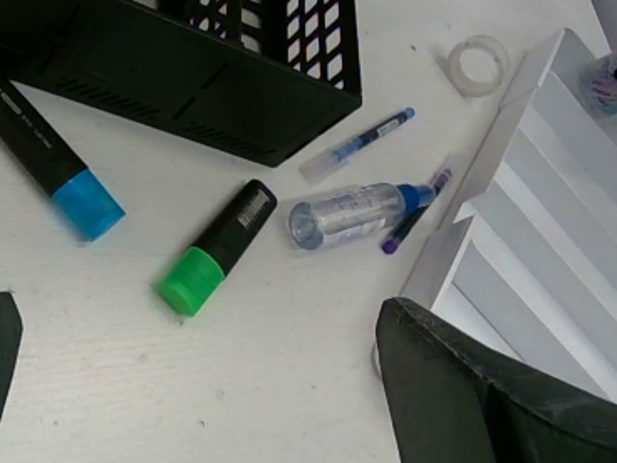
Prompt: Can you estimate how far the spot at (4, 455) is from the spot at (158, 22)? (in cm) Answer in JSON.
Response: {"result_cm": 21.5}

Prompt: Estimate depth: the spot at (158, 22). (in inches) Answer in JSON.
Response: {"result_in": 12.3}

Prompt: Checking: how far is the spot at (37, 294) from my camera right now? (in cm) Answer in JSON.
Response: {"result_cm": 31.5}

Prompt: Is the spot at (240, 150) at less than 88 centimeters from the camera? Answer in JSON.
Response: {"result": true}

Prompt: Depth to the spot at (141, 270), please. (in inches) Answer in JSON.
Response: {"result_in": 14.0}

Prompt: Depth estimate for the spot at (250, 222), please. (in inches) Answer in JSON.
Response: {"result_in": 15.7}

